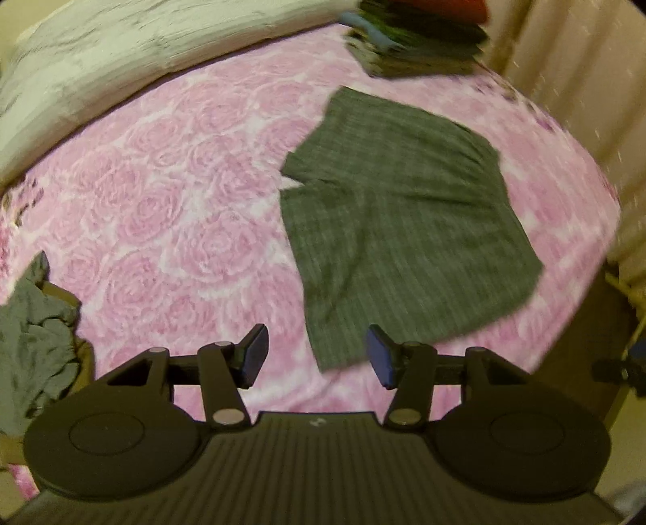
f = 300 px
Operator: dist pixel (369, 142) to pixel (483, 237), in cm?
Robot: 25.5 centimetres
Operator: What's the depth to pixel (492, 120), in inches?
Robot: 21.4 inches
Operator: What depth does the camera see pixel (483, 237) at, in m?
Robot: 0.411 metres
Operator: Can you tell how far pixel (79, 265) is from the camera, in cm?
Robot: 39.5 centimetres
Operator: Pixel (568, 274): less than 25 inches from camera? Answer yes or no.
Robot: yes
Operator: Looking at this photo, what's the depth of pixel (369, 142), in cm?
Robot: 50.7 centimetres
